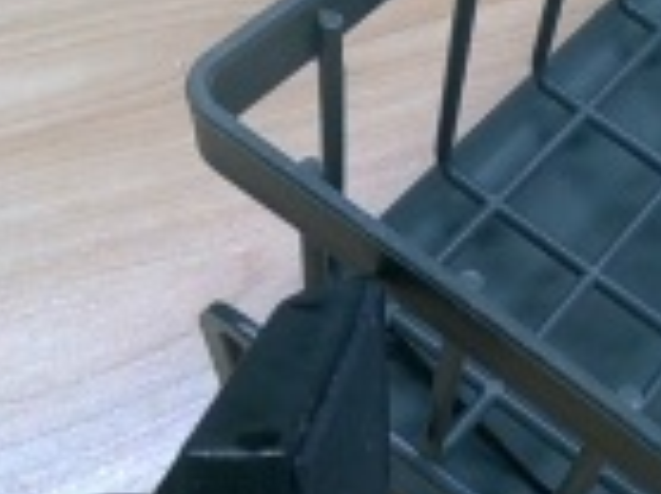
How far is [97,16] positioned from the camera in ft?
0.825

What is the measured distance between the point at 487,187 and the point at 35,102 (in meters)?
0.100

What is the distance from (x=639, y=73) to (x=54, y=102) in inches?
5.09

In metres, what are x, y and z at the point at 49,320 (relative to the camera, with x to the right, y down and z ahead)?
(-0.053, 0.015, 0.211)

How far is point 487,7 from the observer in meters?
0.256

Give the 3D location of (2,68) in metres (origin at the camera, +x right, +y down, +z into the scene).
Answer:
(-0.070, -0.039, 0.243)

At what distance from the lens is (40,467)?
196mm

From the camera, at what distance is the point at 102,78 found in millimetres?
242

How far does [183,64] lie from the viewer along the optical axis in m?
0.245

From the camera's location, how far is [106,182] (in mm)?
228

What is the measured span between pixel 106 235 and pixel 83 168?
17 millimetres

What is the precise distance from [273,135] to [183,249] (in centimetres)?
3.4

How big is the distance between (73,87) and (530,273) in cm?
10.9

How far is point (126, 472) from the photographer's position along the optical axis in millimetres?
195

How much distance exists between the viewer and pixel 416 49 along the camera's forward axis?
0.248 meters

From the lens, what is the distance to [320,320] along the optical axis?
93 millimetres

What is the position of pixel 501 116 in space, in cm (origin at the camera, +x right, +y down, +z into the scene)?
(3.8, -2.9, 22.5)
